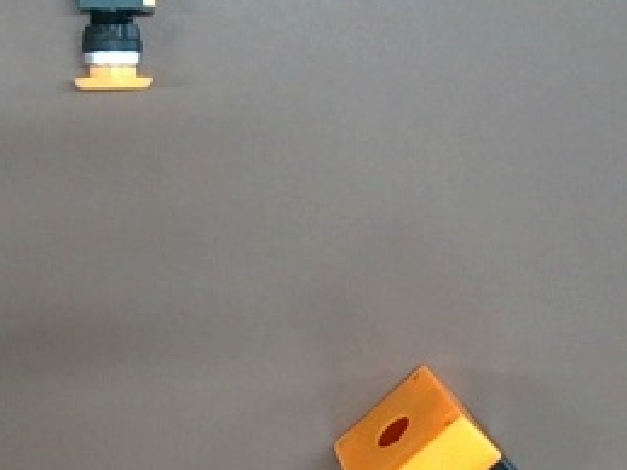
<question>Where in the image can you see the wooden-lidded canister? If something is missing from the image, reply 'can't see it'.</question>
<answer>can't see it</answer>
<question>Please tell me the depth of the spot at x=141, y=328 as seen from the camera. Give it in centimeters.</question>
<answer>Estimated at 51.7 cm.</answer>
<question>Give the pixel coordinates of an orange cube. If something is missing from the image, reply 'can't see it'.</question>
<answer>x=429, y=468</answer>
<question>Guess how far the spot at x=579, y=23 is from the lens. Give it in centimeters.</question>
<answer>The camera is 51.7 cm from the spot at x=579, y=23.</answer>
